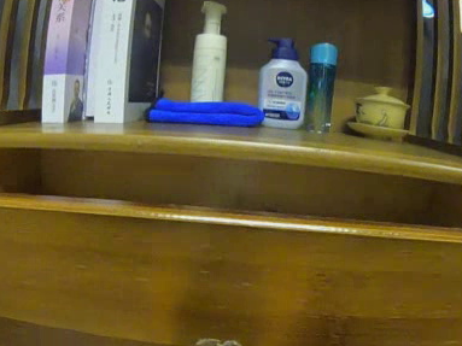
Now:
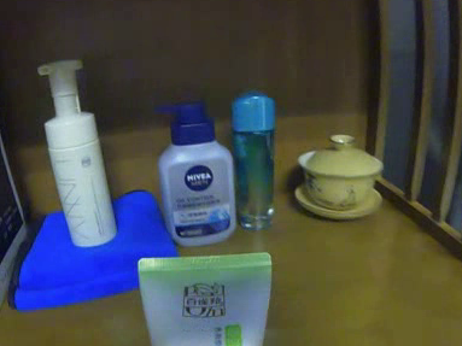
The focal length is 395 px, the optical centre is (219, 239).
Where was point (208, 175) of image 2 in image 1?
[290, 79]
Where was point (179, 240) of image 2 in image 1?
[264, 117]
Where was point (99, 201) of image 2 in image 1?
[217, 84]
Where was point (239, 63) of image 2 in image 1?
[321, 39]
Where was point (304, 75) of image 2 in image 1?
[363, 54]
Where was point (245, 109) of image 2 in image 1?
[319, 49]
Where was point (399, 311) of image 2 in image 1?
[402, 150]
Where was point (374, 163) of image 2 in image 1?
[401, 101]
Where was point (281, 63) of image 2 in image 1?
[349, 43]
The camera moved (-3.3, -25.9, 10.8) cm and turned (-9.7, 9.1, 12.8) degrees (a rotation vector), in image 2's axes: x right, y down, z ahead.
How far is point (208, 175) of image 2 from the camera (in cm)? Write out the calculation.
In image 1: (290, 79)
Lens distortion: too large to triangulate
Estimated depth ≈ 31.0 cm
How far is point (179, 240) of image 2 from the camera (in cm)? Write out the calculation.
In image 1: (264, 117)
Lens distortion: too large to triangulate
Estimated depth ≈ 34.1 cm
